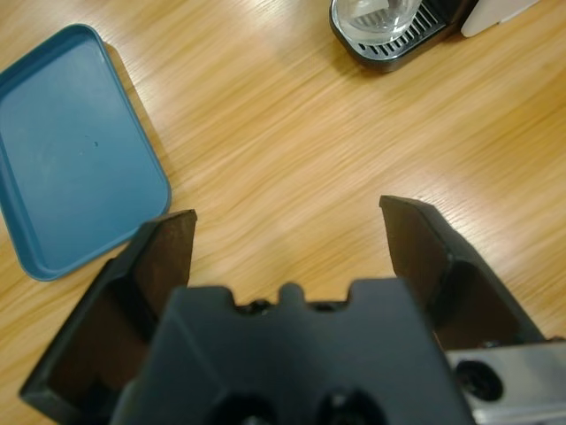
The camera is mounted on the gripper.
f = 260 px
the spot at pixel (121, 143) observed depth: 260mm
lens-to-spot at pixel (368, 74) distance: 241mm
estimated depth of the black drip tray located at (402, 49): 214mm
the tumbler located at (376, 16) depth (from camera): 191mm
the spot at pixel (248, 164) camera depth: 247mm
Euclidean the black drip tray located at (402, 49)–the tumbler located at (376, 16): 38mm
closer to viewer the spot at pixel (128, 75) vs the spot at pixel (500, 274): the spot at pixel (500, 274)
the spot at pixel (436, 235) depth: 83mm
